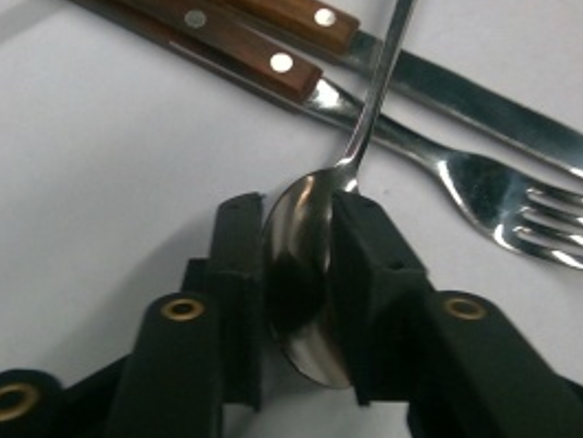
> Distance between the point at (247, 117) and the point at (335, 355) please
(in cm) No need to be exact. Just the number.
7
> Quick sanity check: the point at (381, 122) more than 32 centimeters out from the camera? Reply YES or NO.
NO
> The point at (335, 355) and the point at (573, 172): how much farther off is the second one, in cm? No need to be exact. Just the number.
5
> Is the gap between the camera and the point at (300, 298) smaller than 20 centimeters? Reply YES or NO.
YES
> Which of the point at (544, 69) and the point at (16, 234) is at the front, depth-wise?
point at (16, 234)
